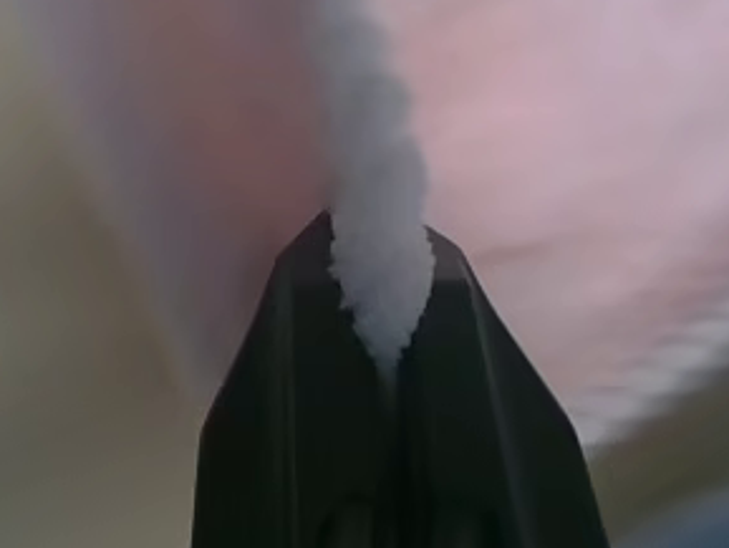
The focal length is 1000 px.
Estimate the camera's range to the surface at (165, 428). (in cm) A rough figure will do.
19 cm.

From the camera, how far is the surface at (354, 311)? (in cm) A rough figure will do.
It's roughly 10 cm from the lens.

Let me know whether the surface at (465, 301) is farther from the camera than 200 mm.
No.

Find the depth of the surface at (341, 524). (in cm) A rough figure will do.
The depth is 8 cm.

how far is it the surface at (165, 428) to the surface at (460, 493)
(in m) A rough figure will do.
~0.12 m

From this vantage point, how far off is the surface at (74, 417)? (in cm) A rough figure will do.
I'd estimate 19 cm.

